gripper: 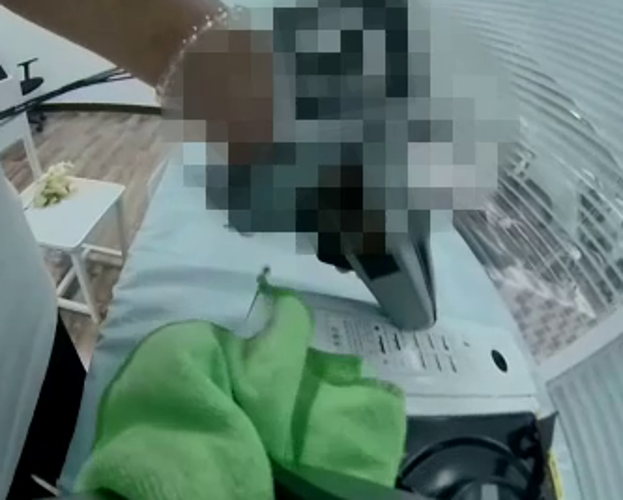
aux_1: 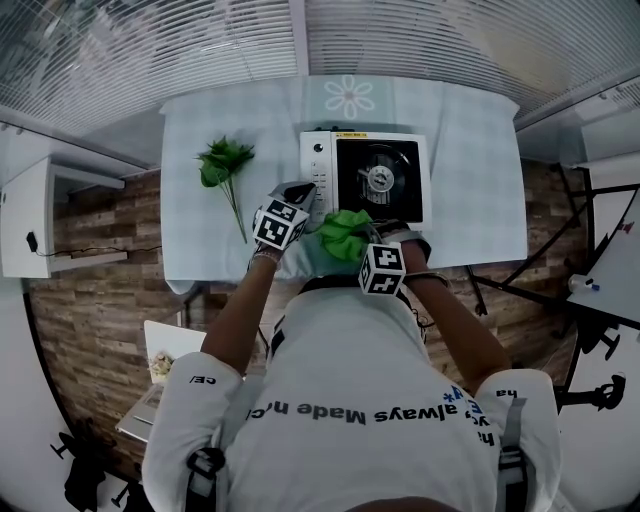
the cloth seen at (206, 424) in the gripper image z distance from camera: 7.6 centimeters
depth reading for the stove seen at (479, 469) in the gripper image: 13.5 centimeters
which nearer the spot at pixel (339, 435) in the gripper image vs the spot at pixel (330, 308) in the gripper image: the spot at pixel (339, 435) in the gripper image
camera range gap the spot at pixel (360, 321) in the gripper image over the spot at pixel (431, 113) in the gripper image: 6.9 centimeters
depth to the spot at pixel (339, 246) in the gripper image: 16.9 centimeters
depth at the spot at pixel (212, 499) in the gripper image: 5.7 centimeters
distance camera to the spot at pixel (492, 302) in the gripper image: 47.2 centimeters
